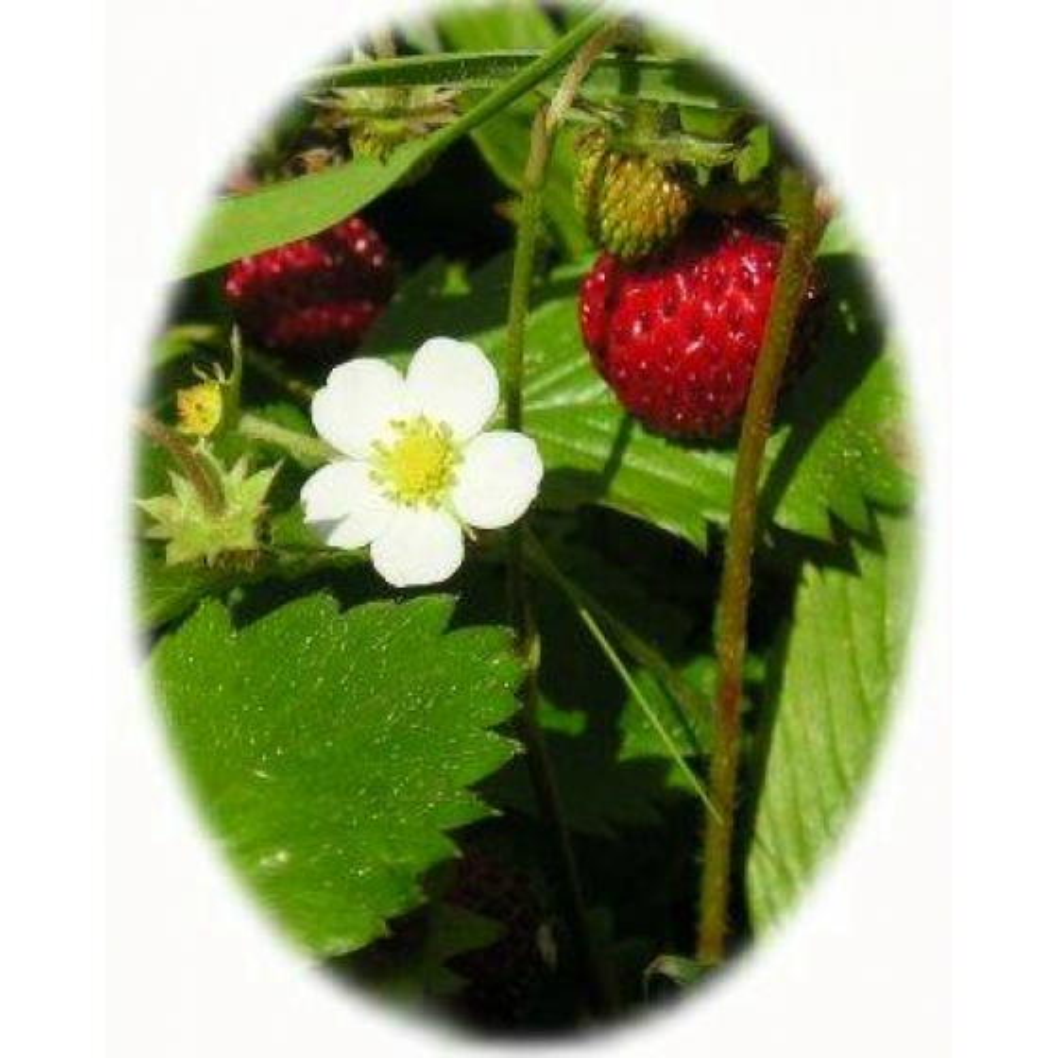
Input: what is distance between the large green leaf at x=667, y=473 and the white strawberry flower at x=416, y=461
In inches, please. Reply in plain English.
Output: Straight-line distance, the large green leaf at x=667, y=473 to the white strawberry flower at x=416, y=461: 1.1 inches.
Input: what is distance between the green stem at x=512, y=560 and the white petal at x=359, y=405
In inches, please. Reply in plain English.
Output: Straight-line distance, the green stem at x=512, y=560 to the white petal at x=359, y=405: 0.6 inches.
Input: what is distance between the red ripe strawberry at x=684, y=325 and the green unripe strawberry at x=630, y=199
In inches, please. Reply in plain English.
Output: Straight-line distance, the red ripe strawberry at x=684, y=325 to the green unripe strawberry at x=630, y=199: 0.5 inches.
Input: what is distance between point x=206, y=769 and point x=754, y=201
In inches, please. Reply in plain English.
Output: Straight-line distance, point x=206, y=769 to point x=754, y=201: 2.1 inches.
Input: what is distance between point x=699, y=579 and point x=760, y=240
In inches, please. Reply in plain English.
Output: Straight-line distance, point x=699, y=579 to point x=760, y=240: 1.4 inches.
